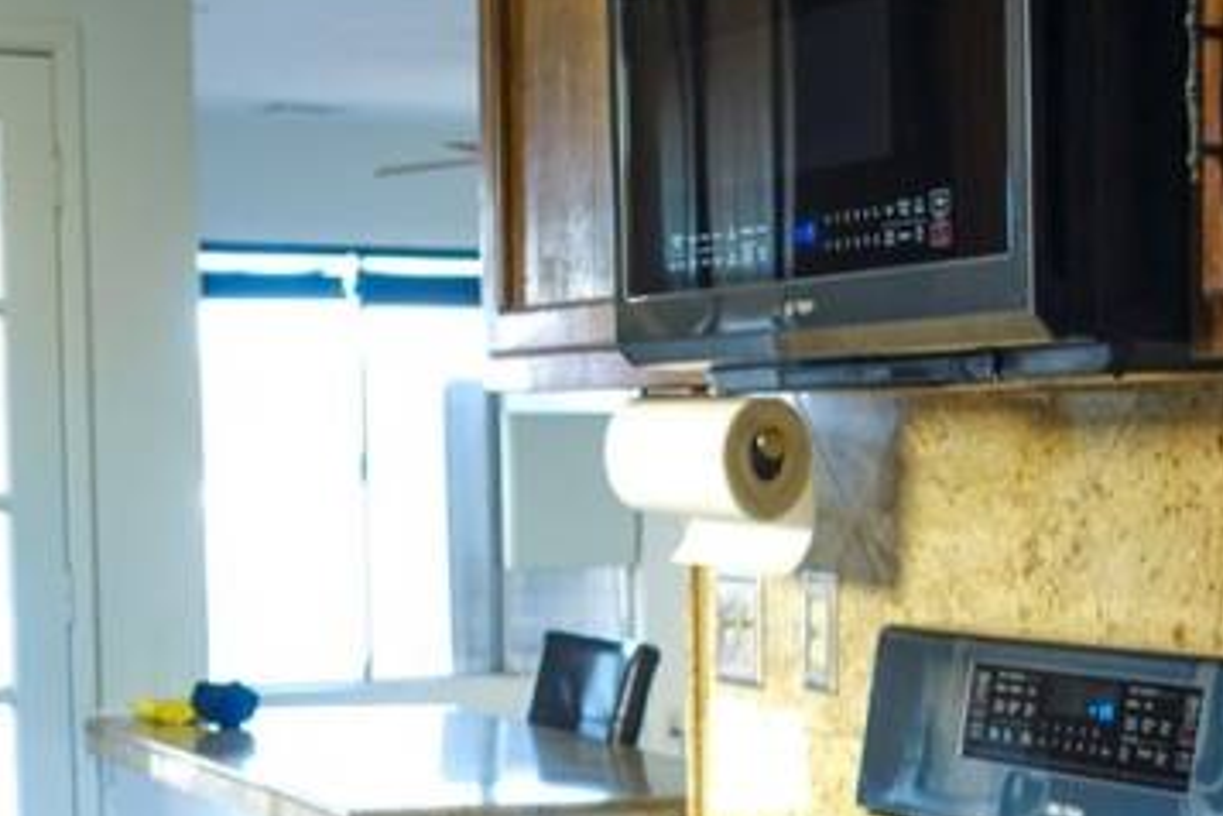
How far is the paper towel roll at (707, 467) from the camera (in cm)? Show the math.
Endpoints: (602, 459), (813, 459)
True size ~ 21.7 cm
Apparent size = 813 - 602 = 211 px
Focal length ~ 2760 px
Depth = focal length * true size / apparent size = 2760 * 21.7 / 211 = 283.8 cm
